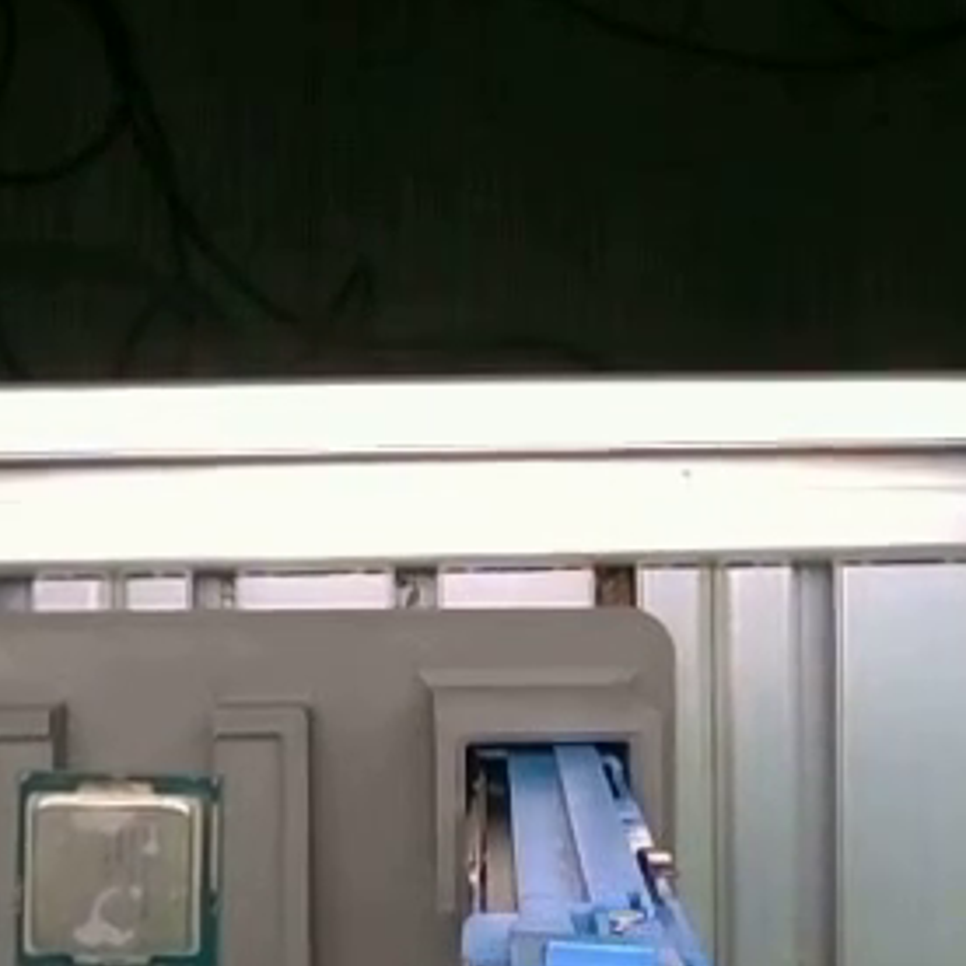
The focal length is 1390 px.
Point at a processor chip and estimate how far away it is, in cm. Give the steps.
Location: (120, 890)
Endpoints: (24, 872), (213, 877)
Size in pixels = sqrt((213 - 24)^2 + (877 - 872)^2) = 189 px
Real size ≈ 3.4 cm
Distance from the camera = focal length * real size / size in pixels = 1390 * 3.4 / 189 = 25.0 cm
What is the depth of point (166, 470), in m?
0.275
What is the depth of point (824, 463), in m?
0.280
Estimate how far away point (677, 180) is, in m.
1.109
